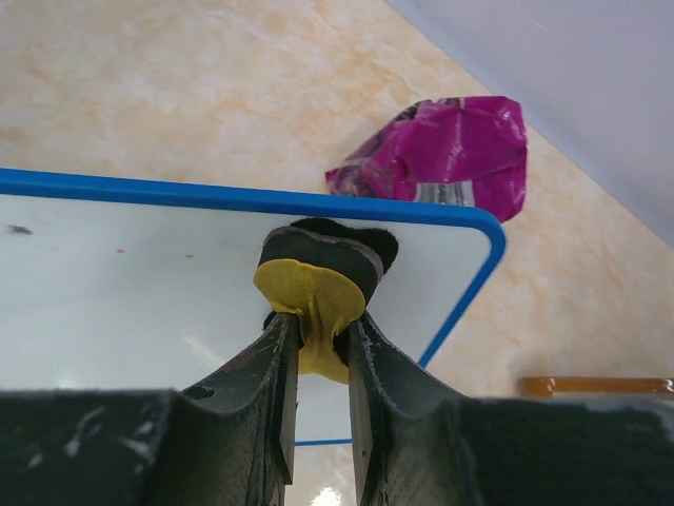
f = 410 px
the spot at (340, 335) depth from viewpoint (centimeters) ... 13
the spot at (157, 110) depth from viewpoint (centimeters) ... 35
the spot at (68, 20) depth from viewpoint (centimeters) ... 35
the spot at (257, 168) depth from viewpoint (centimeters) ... 35
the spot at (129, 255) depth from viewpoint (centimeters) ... 14
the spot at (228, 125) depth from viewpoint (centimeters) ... 36
